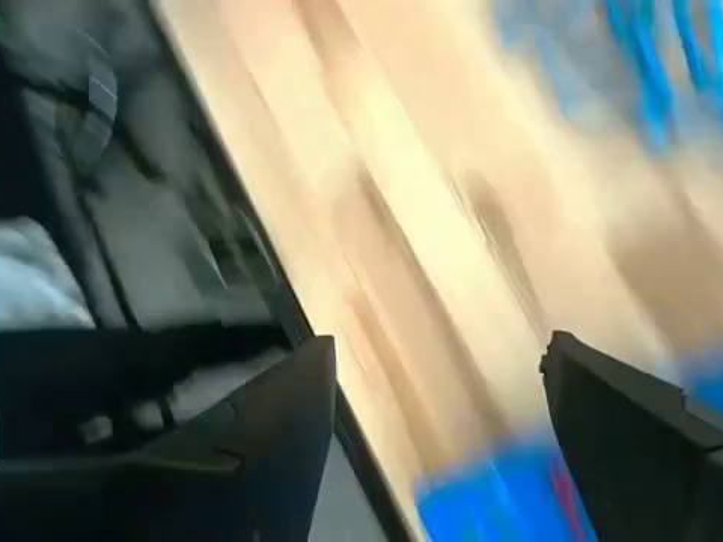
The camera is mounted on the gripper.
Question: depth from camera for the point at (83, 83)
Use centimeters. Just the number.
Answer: 191.1

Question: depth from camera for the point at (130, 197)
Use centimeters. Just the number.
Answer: 187.4

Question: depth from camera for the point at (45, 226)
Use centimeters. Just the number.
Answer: 192.1

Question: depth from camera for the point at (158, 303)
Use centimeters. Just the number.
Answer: 181.9

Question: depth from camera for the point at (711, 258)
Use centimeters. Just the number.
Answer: 20.1

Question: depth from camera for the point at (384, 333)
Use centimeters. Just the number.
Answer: 29.8

